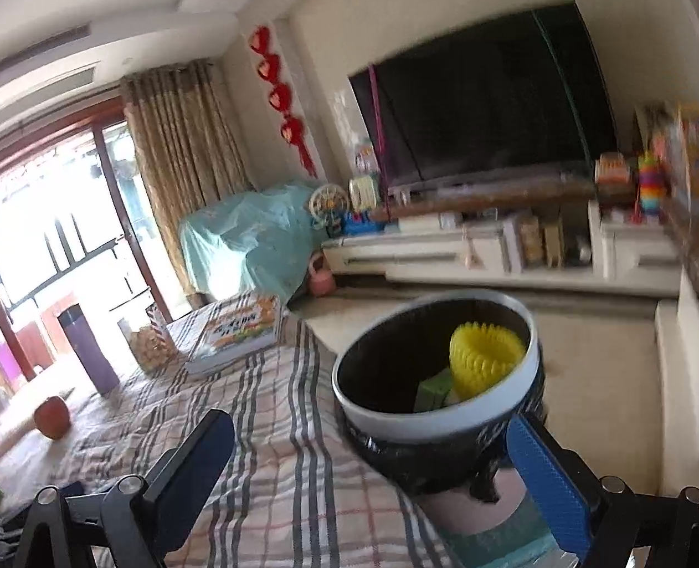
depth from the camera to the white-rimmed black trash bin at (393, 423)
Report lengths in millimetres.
Approximately 237 mm.
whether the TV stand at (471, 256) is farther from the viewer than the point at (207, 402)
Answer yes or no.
Yes
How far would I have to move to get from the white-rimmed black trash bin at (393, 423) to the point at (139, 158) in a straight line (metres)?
~2.810 m
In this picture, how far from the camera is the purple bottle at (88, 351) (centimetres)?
54.6 cm.
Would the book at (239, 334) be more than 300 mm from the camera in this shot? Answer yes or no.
Yes
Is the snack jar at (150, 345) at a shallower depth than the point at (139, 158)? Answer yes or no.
Yes
